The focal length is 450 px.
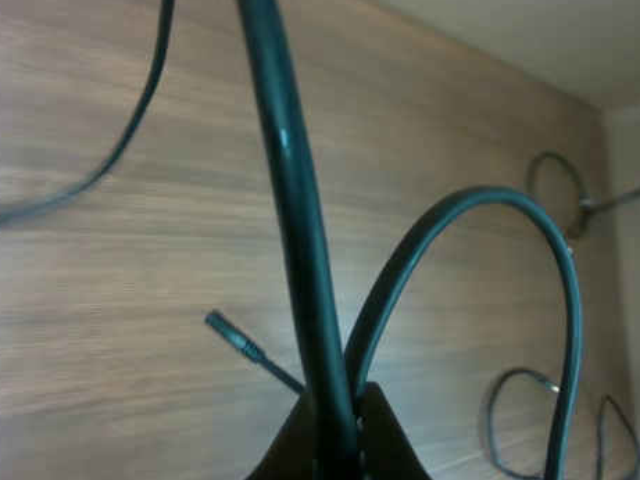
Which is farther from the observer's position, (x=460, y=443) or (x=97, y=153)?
(x=460, y=443)

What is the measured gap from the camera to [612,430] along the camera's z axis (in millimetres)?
680

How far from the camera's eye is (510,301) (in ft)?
1.865

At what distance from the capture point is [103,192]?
32.3cm

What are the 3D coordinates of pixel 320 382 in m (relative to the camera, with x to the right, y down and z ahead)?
(0.000, 0.022, 0.070)

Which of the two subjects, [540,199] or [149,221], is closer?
[149,221]

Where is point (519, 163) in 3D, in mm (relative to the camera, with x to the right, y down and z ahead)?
(283, -109, 620)

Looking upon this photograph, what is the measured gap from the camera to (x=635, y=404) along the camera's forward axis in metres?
0.726

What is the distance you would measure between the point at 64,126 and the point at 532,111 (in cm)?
60.8

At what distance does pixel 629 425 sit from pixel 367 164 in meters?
0.660

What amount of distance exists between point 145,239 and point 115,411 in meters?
0.120

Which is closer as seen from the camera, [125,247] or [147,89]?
[125,247]

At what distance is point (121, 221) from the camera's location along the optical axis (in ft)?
1.074

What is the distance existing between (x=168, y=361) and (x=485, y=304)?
0.376m

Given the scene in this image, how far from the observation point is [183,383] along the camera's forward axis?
337 mm

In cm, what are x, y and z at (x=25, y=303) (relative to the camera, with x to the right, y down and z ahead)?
(-18.4, 4.0, 29.1)

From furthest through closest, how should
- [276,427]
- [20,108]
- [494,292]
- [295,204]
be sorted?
[494,292]
[276,427]
[20,108]
[295,204]

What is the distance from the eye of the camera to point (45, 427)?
0.945 feet

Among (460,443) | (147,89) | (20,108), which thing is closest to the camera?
(20,108)

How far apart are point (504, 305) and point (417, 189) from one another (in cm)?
20.1

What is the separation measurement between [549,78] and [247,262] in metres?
0.573

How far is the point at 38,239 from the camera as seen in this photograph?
0.980 feet

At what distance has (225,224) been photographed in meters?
0.369
